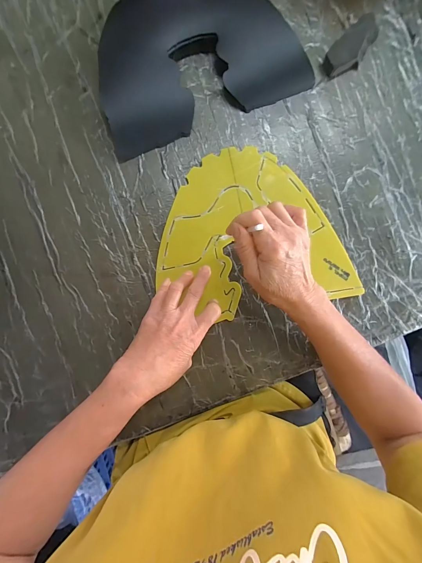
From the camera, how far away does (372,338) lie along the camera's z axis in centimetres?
37.5

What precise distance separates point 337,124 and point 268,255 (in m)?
0.242

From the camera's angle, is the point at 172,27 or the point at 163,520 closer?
the point at 163,520

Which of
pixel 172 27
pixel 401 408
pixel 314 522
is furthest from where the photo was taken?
pixel 172 27

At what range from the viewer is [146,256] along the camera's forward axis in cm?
37.0

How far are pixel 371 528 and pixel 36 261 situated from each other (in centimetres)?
42.3

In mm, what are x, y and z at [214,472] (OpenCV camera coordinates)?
(3, 174, 254)

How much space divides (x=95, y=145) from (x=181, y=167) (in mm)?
114

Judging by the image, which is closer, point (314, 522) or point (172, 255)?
point (314, 522)

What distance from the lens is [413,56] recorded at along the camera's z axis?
0.375m

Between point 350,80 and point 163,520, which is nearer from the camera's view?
point 163,520

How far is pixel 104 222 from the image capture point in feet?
1.202

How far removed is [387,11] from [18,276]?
0.600 m

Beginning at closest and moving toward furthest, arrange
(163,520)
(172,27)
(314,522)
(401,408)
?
(314,522) → (163,520) → (401,408) → (172,27)

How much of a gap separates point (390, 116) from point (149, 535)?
52.7 centimetres

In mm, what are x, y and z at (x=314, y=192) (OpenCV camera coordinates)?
(140, -120, 377)

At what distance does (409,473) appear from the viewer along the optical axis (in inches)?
9.73

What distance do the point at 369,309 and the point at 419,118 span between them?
266 mm

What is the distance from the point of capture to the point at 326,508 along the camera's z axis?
0.192 meters

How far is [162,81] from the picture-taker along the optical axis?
0.349m

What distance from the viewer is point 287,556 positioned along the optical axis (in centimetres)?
17.0

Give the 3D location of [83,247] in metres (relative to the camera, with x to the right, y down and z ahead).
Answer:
(-0.167, -0.045, 0.365)

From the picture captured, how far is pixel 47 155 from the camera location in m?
0.361
